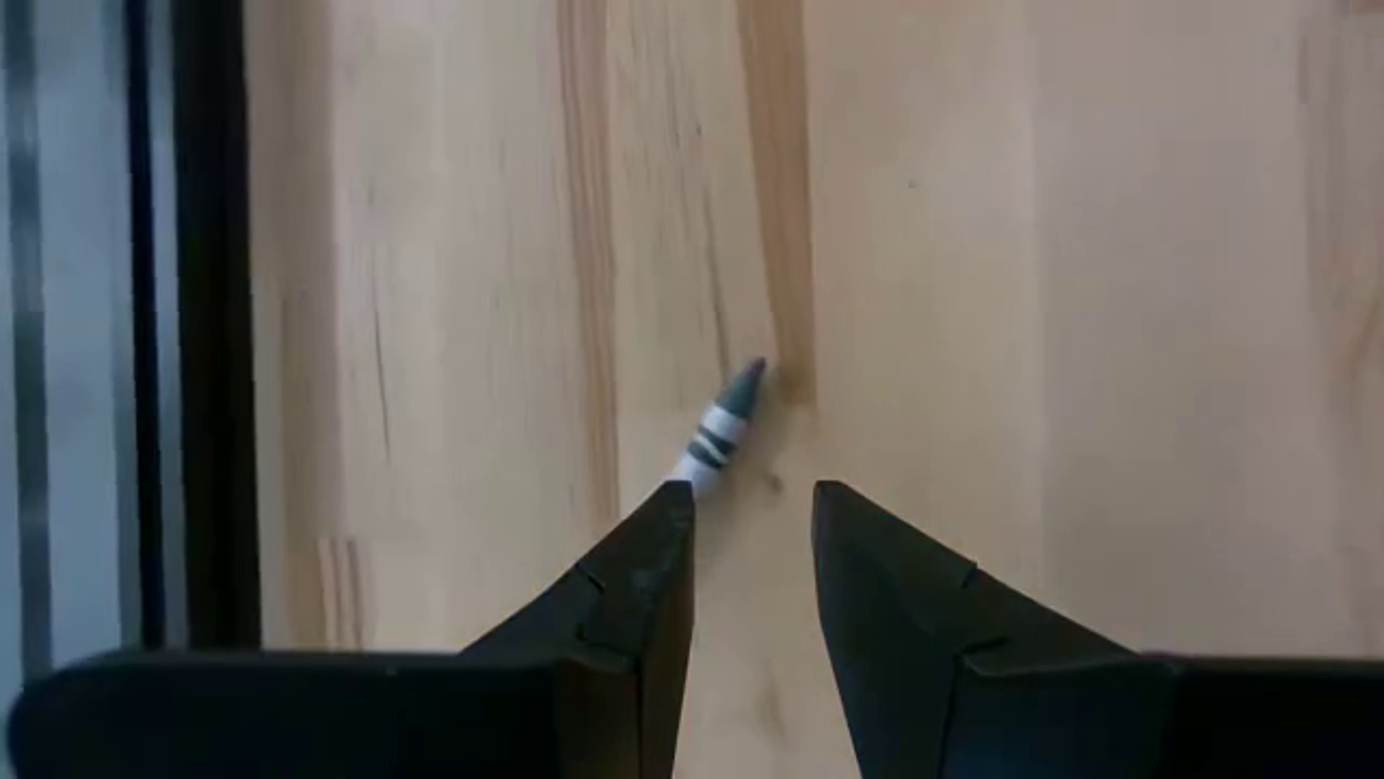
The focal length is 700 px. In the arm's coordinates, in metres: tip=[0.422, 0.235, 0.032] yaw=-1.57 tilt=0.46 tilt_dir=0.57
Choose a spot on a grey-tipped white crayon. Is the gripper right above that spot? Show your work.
Grey-tipped white crayon: at (703, 461)
Spot straight below the gripper: (793, 494)
Offset right in the picture: about -0.018 m
Offset up in the picture: about 0.006 m
Picture right, in the arm's axes = (cos(yaw), sin(yaw)) = (cos(-1.57), sin(-1.57)) = (0.001, -1.000)
Picture up, in the arm's axes = (-sin(yaw), cos(yaw)) = (1.000, 0.001)
Move = offset right * picture right + offset up * picture up = -0.018 * (0.001, -1.000) + 0.006 * (1.000, 0.001) = (0.006, 0.018) m
Target = tip + move = (0.422, 0.235) + (0.006, 0.018) = (0.428, 0.253) m
Length of the move = sqrt(0.006^2 + 0.018^2) = 0.019 m
Lined up (within 0.02 m)? 0.019 < 0.02, so yes
